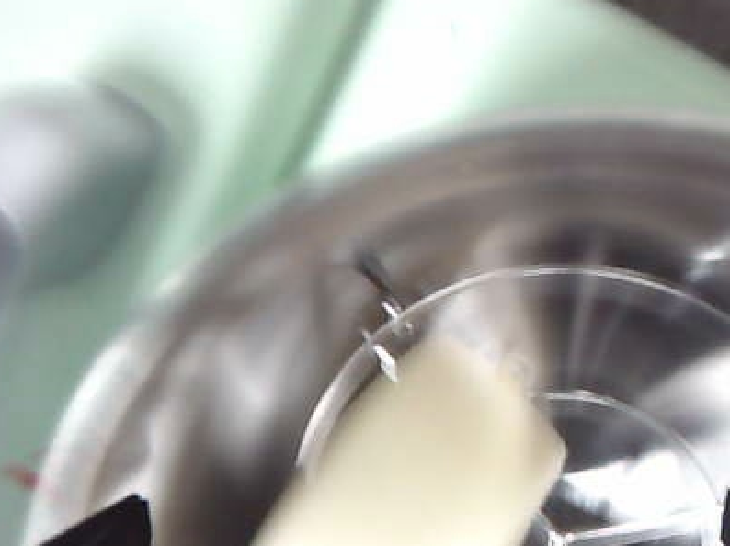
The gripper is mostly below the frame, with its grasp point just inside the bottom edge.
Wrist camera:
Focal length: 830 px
hand-frame displacement to the smooth bun located at (405,528): 6 mm left, then 7 mm down, then 8 mm forward
